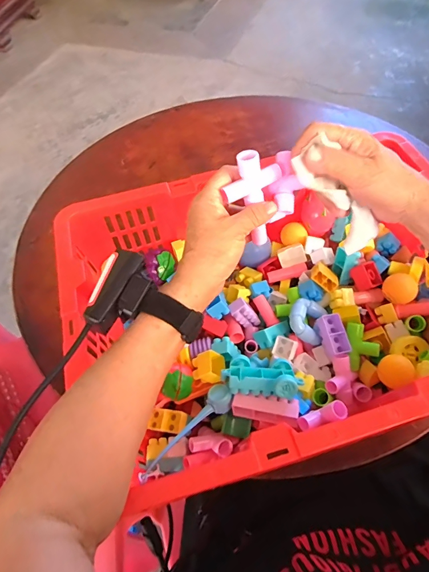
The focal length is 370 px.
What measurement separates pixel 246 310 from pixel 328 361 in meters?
0.117

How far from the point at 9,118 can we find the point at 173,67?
0.809 m

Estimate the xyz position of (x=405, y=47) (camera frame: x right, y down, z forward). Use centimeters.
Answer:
(95.4, -119.0, 183.0)

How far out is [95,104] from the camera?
1.734 m

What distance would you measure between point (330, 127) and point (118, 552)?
459mm

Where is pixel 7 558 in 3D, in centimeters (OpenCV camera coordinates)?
(-11.9, 15.7, 21.1)

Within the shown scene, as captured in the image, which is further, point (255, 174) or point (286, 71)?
point (286, 71)

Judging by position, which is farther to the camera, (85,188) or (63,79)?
(63,79)

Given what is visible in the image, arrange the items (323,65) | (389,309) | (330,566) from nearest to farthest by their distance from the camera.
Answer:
1. (330,566)
2. (389,309)
3. (323,65)

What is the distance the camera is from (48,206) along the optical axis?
0.708m

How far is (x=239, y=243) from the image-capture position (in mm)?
325

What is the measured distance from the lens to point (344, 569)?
0.869ft

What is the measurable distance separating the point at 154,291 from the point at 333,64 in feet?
6.093

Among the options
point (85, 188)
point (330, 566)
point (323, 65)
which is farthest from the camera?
point (323, 65)

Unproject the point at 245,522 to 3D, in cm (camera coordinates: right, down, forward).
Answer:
(3.3, 25.0, 38.9)

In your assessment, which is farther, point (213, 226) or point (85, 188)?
point (85, 188)

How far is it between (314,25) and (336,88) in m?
0.660

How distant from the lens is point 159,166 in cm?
74.2

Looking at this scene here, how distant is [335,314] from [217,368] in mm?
156

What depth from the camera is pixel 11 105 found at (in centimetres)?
173.9

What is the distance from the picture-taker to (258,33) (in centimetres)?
211.1

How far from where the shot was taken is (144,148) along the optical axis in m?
0.761

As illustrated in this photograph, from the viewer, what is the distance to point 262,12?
2.173m
